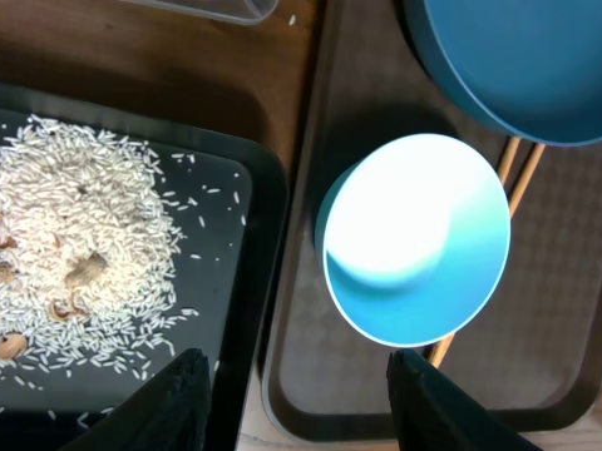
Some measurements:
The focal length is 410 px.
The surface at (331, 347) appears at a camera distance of 269mm.
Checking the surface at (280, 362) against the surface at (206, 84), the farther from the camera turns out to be the surface at (280, 362).
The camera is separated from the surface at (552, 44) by 282mm.
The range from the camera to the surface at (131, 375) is 231mm.
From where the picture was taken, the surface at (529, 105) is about 272mm away.
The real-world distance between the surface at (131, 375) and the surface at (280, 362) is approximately 89mm.
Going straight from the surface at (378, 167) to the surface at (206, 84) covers 110mm.
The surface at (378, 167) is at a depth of 248mm.
